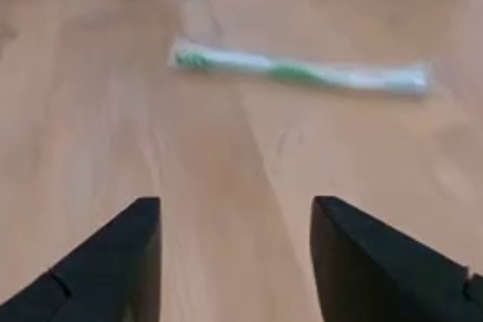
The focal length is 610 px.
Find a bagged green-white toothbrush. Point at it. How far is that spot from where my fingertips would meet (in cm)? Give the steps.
Where the fingertips would meet: at (235, 219), depth ≈ 10.9 cm
Bagged green-white toothbrush: at (402, 81), depth ≈ 42.3 cm
Ahead = object depth − fingertip depth = 42.3 − 10.9 = 31.4 cm
Right of the fingertips ≈ 14.7 cm
Down from the fingertips ≈ -4.2 cm
Total distance = √(ahead² + right² + down²) = √(31.4² + 14.7² + (-4.2)²) = 34.9 cm
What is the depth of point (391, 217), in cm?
32.8
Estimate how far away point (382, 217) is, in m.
0.329
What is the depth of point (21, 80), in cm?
48.9
